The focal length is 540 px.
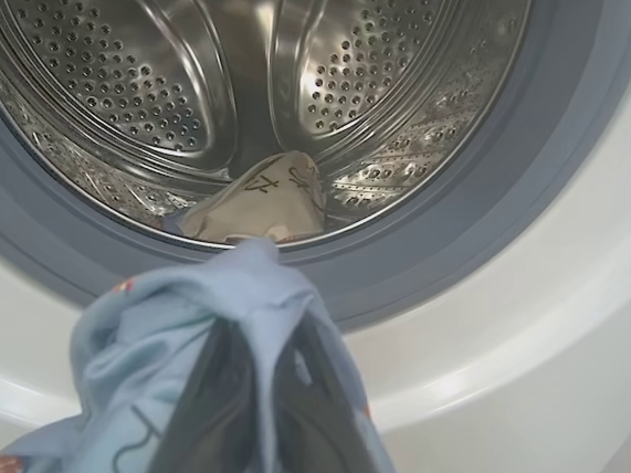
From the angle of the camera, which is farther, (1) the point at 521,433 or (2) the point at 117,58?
(2) the point at 117,58

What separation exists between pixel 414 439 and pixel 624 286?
161mm

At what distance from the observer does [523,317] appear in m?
0.33

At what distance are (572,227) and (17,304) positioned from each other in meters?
0.30

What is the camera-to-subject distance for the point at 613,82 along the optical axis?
0.27 meters

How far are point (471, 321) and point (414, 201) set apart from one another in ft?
0.27

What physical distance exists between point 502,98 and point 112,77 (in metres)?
0.40

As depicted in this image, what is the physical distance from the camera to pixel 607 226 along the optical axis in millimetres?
299

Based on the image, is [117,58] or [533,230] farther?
[117,58]

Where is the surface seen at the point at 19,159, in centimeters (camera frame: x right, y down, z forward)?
(-14.5, -3.8, 25.6)

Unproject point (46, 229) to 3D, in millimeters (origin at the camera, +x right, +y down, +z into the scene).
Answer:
(-134, -3, 262)

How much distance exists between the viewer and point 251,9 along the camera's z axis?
0.55 metres

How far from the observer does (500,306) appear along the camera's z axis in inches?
12.83

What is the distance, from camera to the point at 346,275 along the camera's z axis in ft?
1.08

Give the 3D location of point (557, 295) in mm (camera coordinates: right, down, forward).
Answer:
(141, 35, 326)

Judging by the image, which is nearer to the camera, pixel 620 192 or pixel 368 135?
pixel 620 192

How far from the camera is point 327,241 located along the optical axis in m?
0.36

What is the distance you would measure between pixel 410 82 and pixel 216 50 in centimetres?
20.8

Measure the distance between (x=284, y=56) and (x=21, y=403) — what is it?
0.41 metres

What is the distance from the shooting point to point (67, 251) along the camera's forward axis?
0.27 meters

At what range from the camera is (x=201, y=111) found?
1.860 feet
